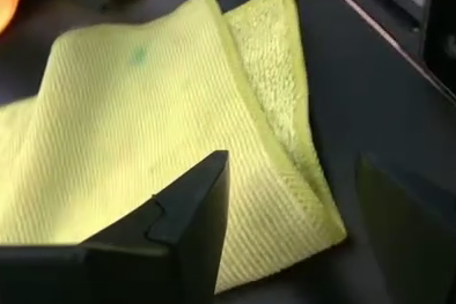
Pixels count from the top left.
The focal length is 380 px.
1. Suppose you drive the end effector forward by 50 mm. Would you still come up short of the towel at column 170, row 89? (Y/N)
Y
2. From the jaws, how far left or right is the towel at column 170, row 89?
Left by 55 mm
